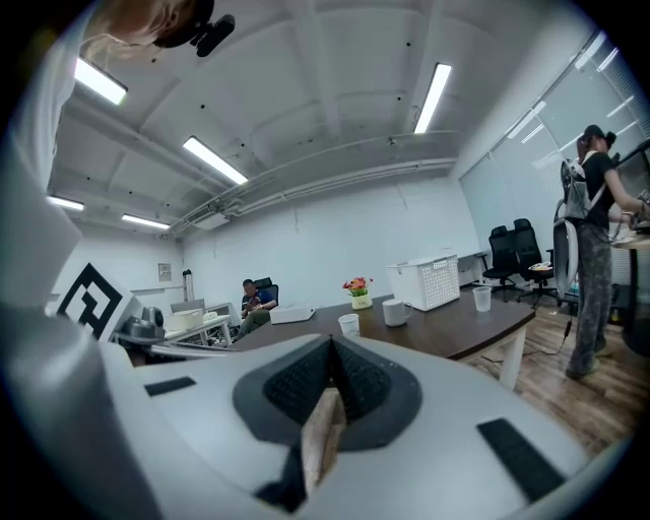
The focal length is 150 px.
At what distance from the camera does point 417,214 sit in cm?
294.0

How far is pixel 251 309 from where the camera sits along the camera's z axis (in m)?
2.012

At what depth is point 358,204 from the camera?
3.208 m

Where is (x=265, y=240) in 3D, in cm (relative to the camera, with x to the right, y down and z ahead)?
(-161.8, -45.7, 351.0)

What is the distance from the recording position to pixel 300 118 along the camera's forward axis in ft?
6.983

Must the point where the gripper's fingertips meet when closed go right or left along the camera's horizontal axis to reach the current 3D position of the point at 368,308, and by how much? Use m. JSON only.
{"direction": "right", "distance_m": 0.216}

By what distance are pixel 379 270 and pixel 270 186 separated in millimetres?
3146

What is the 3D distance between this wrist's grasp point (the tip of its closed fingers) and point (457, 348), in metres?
0.408

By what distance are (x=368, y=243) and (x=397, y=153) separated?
7.064 ft

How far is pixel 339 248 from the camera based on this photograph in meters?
3.192

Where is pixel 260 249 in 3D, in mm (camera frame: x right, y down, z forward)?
(-1751, -237, 3514)

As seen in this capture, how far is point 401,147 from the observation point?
2.823 m

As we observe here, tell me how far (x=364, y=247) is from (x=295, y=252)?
151.1 cm

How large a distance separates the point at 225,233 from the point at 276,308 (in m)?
3.986

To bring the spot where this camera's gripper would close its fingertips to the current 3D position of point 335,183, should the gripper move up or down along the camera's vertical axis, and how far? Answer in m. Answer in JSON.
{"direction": "up", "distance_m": 1.571}

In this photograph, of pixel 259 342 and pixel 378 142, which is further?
pixel 378 142

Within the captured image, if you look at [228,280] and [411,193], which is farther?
[228,280]

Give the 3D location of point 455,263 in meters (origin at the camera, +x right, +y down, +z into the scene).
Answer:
(0.568, 0.021, 0.595)

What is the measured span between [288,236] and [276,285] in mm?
1355

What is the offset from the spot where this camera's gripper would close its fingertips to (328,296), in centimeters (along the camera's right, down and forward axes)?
(-7.5, 72.7, 305.6)

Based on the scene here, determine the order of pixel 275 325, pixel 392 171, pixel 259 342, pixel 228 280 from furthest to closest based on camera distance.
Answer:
pixel 228 280 → pixel 392 171 → pixel 275 325 → pixel 259 342

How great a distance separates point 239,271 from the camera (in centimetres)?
357.3

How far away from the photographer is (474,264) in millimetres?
2472

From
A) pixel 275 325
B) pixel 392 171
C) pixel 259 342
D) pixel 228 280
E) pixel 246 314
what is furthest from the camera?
pixel 228 280

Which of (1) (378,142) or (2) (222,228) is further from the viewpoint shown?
(2) (222,228)

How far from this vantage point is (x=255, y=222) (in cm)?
361.0

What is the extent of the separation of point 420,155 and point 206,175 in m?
4.573
